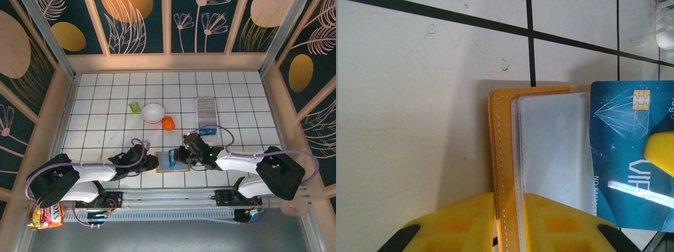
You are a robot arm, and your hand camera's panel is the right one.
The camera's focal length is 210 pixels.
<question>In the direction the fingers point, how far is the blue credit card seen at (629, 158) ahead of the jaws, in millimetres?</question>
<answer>28mm.</answer>
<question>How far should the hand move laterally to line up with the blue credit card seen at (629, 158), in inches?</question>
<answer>2.7in right.</answer>
